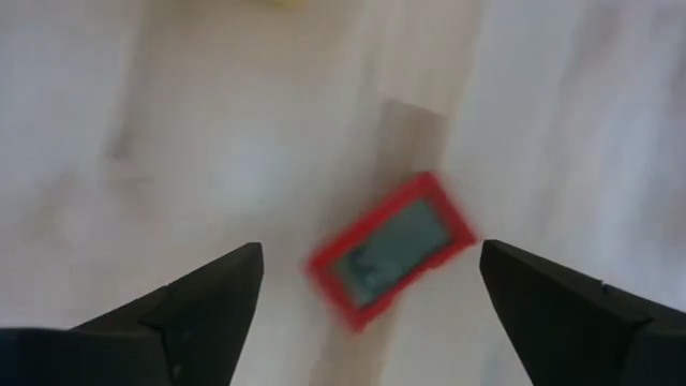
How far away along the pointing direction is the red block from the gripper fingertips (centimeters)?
3.5
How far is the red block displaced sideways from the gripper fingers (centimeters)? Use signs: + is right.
0.9
